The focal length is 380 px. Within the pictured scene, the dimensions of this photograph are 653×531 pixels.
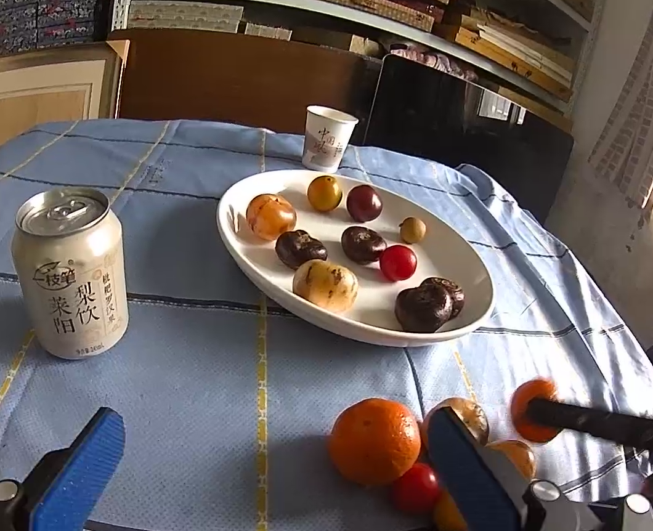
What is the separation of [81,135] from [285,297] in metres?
0.465

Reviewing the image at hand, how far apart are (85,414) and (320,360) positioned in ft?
0.496

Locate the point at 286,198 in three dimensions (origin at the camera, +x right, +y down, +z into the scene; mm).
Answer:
(-41, -72, 399)

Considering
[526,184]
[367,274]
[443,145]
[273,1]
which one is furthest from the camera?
[526,184]

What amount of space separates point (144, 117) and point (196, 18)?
40.0 centimetres

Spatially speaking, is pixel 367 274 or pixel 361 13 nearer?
pixel 367 274

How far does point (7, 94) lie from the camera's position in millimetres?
870

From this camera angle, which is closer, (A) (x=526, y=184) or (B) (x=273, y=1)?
(B) (x=273, y=1)

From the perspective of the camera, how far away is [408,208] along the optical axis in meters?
0.433

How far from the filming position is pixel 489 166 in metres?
1.412

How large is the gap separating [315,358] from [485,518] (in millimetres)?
182

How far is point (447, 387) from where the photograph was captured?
26.0 cm

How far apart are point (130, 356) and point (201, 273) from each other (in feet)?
0.319

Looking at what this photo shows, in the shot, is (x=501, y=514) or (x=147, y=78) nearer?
(x=501, y=514)

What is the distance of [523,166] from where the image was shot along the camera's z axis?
1.433 m

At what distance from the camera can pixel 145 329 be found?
0.741ft

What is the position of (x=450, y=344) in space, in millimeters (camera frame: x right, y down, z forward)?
(104, 63, 299)

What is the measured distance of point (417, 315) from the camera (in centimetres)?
26.6

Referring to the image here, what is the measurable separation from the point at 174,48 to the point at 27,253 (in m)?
1.217

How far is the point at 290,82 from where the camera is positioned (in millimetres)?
1198

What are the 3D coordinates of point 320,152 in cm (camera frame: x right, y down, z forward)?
(-0.6, -15.9, 51.6)

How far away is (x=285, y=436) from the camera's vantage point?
0.194 m

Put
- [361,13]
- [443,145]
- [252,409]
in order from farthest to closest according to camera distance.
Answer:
[443,145], [361,13], [252,409]
